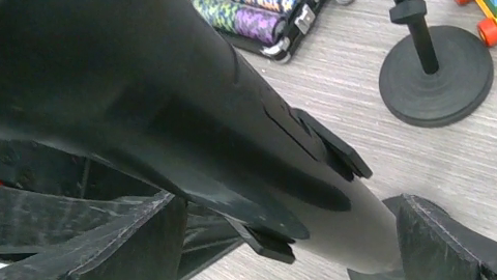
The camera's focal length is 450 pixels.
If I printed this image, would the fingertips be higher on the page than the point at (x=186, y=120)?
No
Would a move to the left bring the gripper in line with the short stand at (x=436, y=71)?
No
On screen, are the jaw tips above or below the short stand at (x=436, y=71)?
Below
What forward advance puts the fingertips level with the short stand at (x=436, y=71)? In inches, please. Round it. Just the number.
10
